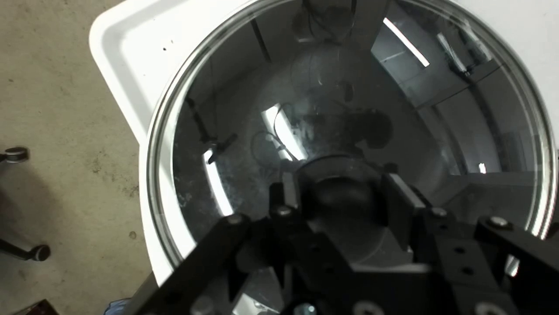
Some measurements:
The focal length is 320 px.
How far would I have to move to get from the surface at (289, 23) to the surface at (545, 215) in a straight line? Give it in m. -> 0.181 metres
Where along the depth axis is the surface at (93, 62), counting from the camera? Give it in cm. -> 114.9 centimetres
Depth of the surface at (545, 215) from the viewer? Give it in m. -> 0.178 metres
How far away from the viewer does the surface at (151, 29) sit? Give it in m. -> 0.318 metres
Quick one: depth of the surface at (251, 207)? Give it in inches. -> 8.2 inches
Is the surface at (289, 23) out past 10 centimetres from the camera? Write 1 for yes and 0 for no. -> 1
